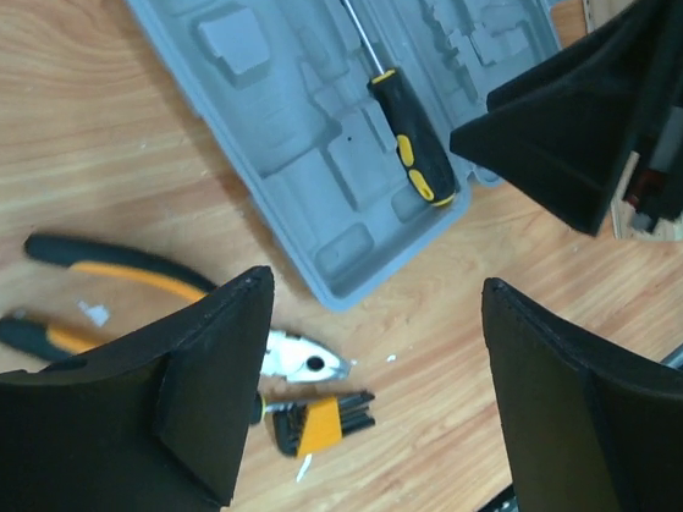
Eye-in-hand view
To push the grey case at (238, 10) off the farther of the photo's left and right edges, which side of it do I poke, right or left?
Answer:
left
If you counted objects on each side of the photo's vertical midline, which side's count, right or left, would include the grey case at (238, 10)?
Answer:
left
